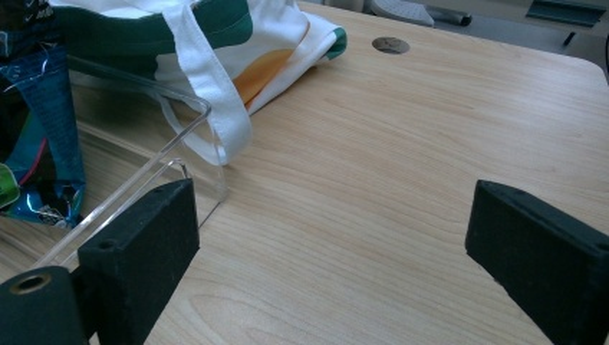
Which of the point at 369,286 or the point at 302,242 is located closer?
the point at 369,286

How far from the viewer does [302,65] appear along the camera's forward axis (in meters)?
0.33

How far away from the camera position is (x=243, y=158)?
0.26 m

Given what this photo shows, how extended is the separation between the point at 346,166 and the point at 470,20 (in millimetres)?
1986

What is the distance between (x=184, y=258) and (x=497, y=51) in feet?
1.54

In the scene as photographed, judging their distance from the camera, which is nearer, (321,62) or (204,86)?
(204,86)

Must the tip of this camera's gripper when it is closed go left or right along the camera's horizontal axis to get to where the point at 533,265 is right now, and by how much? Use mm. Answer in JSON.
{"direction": "right", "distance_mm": 45}

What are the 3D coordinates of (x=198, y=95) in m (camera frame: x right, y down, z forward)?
(-0.064, -0.047, 0.190)

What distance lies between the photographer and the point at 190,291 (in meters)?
0.18

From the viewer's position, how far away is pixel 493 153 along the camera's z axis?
0.27m

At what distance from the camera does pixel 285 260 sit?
7.86 inches

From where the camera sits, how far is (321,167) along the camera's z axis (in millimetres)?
257

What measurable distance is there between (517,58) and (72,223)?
0.50 meters

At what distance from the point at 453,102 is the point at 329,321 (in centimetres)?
25.9

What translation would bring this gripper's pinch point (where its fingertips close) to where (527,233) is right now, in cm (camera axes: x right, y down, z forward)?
(4.4, 0.8, -4.0)

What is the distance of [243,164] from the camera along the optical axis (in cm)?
25.7

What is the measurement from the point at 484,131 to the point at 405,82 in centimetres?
10.2

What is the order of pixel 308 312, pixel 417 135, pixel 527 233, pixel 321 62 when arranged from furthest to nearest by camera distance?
pixel 321 62 → pixel 417 135 → pixel 308 312 → pixel 527 233

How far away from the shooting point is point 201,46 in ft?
0.61

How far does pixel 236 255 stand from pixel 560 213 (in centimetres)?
17.2

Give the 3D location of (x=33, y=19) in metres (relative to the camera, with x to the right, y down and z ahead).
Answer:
(-0.144, -0.082, 0.166)

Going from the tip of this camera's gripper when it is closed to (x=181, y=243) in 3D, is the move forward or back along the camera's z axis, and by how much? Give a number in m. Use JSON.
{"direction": "back", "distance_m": 0.028}

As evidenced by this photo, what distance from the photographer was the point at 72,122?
19.6 centimetres

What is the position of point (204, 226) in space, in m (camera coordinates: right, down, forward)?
(-0.069, 0.037, 0.216)

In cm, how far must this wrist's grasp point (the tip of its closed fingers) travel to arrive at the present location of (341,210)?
11.9

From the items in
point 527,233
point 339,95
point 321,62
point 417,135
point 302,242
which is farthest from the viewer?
point 321,62
